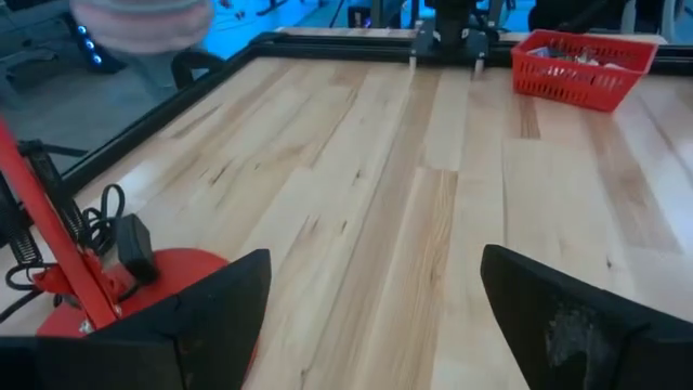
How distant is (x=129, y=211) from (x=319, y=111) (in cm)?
26.9

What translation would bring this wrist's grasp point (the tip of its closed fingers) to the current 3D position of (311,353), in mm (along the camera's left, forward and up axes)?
(35, 124, -85)

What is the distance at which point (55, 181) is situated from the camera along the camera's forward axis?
0.642 ft

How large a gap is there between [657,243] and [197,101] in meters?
0.591

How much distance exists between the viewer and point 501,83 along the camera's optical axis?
52.4 centimetres

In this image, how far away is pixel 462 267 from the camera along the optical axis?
0.278 m

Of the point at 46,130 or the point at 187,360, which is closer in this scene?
the point at 187,360

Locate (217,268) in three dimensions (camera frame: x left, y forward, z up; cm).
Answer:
(9.8, 26.1, -5.2)

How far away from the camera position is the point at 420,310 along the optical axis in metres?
0.252

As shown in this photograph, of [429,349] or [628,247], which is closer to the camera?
[429,349]

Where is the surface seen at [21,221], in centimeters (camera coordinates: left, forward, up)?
(17.8, 18.8, -1.3)

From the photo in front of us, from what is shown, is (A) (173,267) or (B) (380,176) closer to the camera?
(A) (173,267)

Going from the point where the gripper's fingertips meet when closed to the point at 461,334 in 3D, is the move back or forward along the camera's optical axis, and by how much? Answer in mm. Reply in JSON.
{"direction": "forward", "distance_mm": 127}

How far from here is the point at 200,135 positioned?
1.529 ft

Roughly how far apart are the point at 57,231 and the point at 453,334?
24.4cm

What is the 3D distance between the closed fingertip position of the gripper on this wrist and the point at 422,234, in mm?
205

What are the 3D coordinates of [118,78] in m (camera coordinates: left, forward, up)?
(2.042, 3.082, 1.062)

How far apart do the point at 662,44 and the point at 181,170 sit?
713 mm

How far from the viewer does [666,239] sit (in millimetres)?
283

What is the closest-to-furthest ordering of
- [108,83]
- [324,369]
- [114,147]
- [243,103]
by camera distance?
[324,369]
[114,147]
[243,103]
[108,83]

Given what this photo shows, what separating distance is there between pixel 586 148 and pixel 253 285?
0.419m

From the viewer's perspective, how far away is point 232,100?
0.547m

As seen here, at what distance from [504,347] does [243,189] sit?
0.280 m

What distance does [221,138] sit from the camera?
0.457 meters

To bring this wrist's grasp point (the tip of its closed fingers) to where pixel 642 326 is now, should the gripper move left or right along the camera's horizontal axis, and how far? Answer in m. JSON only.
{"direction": "right", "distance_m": 0.040}

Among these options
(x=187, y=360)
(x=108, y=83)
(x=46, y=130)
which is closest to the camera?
(x=187, y=360)

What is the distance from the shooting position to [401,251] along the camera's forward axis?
294 millimetres
